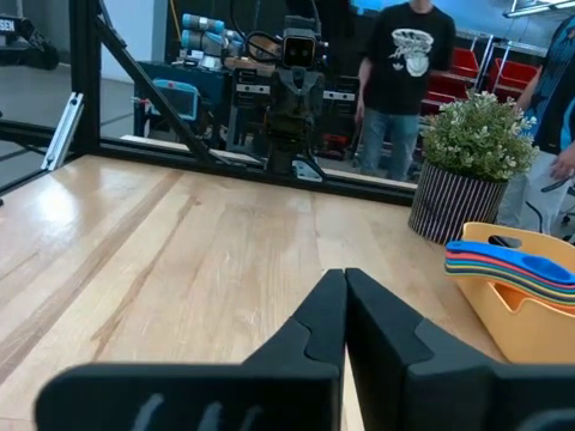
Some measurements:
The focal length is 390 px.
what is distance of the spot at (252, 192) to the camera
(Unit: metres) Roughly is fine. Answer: ~0.69 metres.
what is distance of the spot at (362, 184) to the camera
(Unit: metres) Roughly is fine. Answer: ~0.80 metres.
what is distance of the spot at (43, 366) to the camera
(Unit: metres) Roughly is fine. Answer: ~0.28 metres.
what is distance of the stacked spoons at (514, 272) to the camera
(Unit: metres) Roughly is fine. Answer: ~0.39 metres.
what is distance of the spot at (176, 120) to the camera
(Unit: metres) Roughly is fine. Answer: ~0.71 metres.
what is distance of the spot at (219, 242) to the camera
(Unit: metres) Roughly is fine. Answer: ~0.50 metres.
